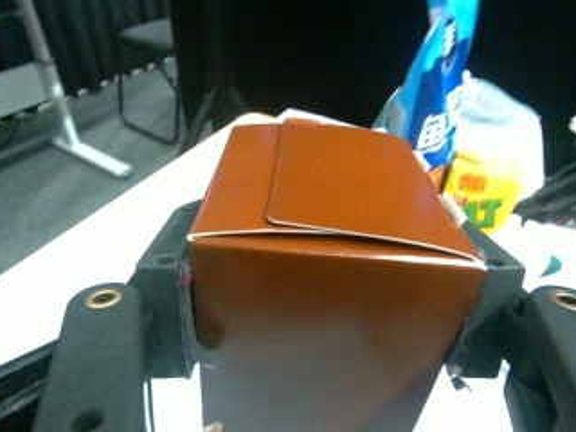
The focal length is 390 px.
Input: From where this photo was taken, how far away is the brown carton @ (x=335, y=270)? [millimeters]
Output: around 74 mm
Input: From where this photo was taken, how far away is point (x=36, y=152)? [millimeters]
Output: around 1719 mm
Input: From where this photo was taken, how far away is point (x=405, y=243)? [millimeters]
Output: around 75 mm
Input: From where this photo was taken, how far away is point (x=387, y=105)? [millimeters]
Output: around 339 mm
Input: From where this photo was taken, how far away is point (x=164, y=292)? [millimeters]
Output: around 74 mm
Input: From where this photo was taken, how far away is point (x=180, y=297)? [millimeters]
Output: around 76 mm
